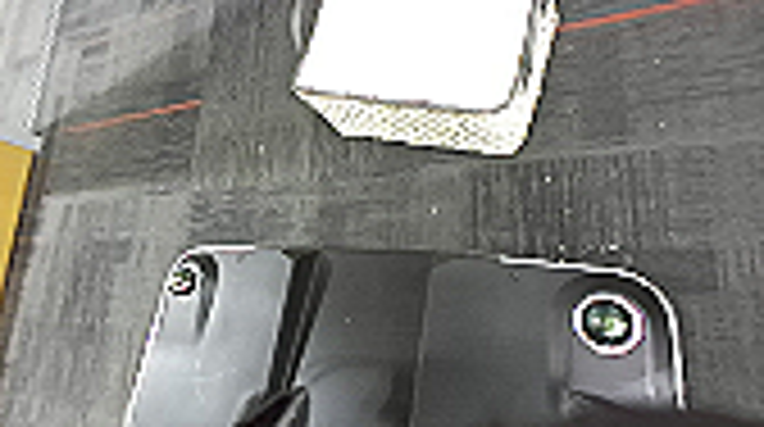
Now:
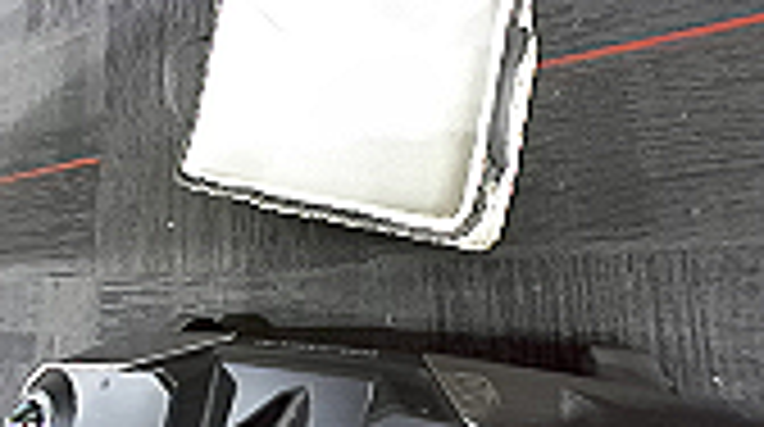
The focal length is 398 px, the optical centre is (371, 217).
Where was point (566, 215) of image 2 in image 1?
[571, 131]
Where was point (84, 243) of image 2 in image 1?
[181, 167]
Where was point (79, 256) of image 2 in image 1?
[176, 177]
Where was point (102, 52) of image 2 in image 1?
[210, 22]
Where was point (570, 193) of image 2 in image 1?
[575, 115]
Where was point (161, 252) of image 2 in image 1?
[248, 170]
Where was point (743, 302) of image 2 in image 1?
[692, 183]
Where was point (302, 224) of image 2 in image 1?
[369, 145]
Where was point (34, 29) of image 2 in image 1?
[148, 6]
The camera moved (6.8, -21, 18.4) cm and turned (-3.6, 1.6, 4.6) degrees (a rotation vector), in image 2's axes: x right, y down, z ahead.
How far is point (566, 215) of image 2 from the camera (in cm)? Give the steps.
In image 1: (571, 131)
Lens distortion: small
Corrected for the turn = (571, 131) rotated by (3.6, -1.6, -4.6) degrees = (552, 90)
Shift in y = 90 - 215 = -125 px
Pixels from centre = 90 - 217 = -127 px
Depth = (focal length * move down - pixels from centre * move ahead) / shift = (398 * (-21) - (-127) * 18.4) / (-125) = (-8358 - (-2336.8)) / (-125) = -6021.2 / (-125) = 48.2 cm
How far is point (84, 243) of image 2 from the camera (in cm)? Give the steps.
In image 1: (181, 167)
Lens distortion: small
Corrected for the turn = (181, 167) rotated by (3.6, -1.6, -4.6) degrees = (161, 157)
Shift in y = 157 - 243 = -86 px
Pixels from centre = 157 - 217 = -60 px
Depth = (focal length * move down - pixels from centre * move ahead) / shift = (398 * (-21) - (-60) * 18.4) / (-86) = (-8358 - (-1104)) / (-86) = -7254 / (-86) = 84.3 cm
